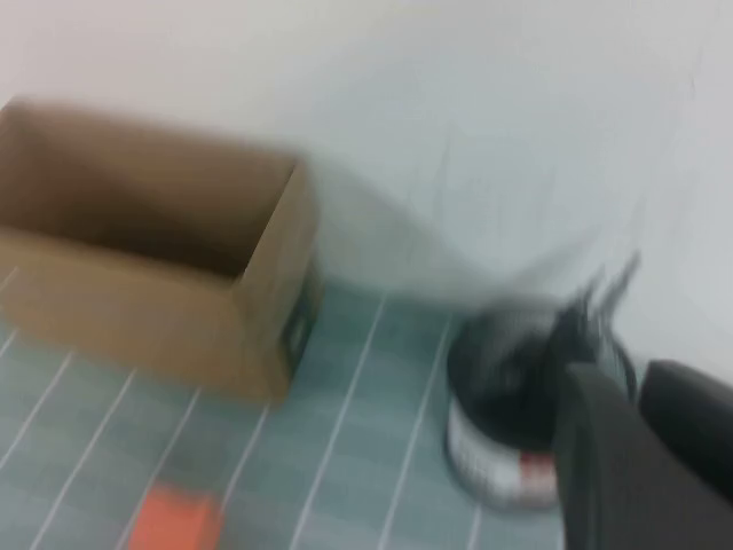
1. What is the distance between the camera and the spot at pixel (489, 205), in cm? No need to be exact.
I'd say 46 centimetres.
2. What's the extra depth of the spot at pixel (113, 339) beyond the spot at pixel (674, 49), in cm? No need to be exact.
Around 16 centimetres, I think.
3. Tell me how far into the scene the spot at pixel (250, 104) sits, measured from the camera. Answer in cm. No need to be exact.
I'd estimate 46 centimetres.
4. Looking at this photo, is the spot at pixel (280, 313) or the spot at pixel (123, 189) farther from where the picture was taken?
The spot at pixel (123, 189).
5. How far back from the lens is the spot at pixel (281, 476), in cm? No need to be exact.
Close to 47 centimetres.
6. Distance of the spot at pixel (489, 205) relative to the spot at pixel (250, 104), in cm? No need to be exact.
I'd say 17 centimetres.
